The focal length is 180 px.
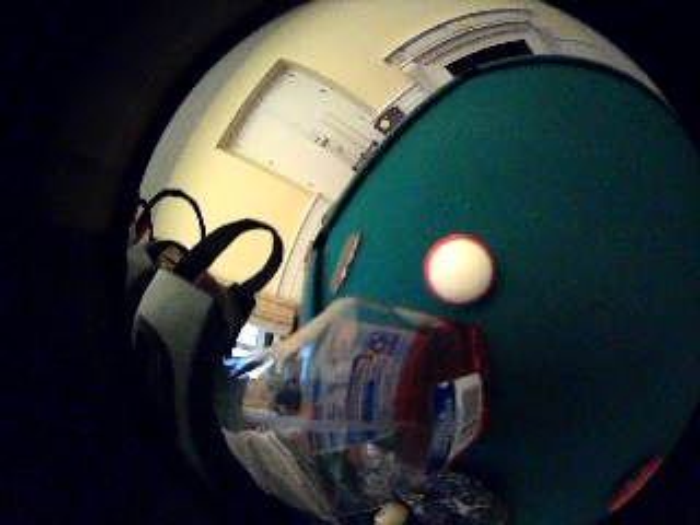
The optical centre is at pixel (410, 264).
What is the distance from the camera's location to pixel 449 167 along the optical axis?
0.922ft

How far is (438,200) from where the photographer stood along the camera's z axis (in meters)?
0.264

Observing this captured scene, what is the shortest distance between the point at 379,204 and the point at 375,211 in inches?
0.80

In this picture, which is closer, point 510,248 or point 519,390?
point 519,390

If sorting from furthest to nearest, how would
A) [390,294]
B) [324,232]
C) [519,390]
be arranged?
[324,232] > [390,294] > [519,390]

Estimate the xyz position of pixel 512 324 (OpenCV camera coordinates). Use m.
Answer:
(0.082, 0.048, 0.124)

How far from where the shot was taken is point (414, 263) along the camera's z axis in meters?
0.244

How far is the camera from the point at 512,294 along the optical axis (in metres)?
0.134

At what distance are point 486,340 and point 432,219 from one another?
180 millimetres

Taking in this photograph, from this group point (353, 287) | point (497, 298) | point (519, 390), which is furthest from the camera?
point (353, 287)

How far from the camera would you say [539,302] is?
0.114 metres

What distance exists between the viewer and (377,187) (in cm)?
51.7

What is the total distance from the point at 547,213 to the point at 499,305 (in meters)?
0.100

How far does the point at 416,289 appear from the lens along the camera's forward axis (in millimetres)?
222

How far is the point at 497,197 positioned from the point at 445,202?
8.4 centimetres

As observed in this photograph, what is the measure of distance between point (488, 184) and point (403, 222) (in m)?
0.161

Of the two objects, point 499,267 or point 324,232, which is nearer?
point 499,267

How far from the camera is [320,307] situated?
1.572 ft

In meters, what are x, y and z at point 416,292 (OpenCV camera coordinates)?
(0.008, 0.034, 0.221)

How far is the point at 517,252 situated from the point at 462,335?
8.9 centimetres

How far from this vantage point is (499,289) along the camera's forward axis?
5.72 inches

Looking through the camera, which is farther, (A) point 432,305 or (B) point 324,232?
(B) point 324,232

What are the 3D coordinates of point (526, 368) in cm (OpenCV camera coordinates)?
(8.7, 7.8, 10.1)
